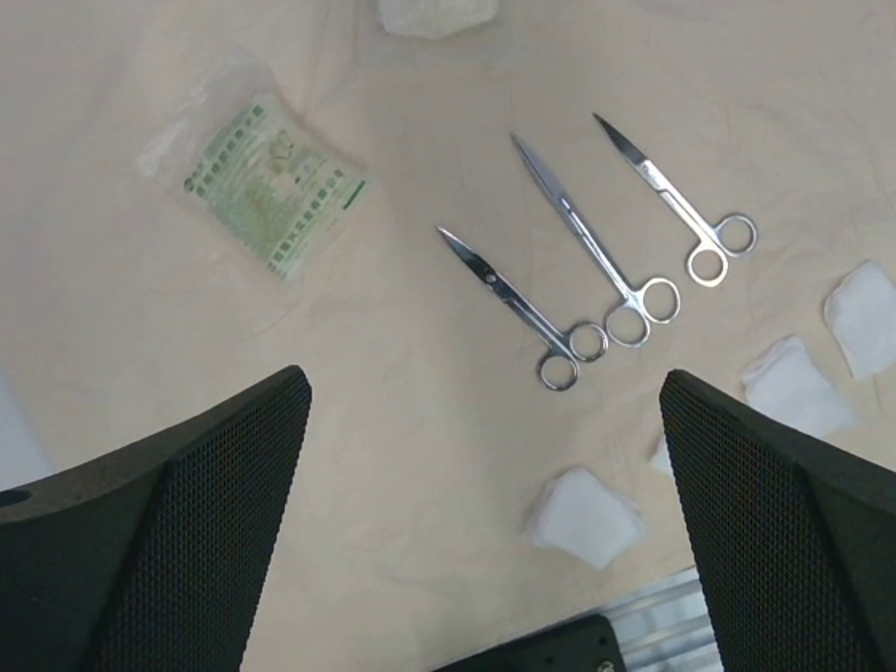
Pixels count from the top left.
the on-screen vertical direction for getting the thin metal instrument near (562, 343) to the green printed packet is up
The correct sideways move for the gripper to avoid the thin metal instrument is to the left.
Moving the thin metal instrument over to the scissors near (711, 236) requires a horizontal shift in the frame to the right.
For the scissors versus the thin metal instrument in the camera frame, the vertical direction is up.
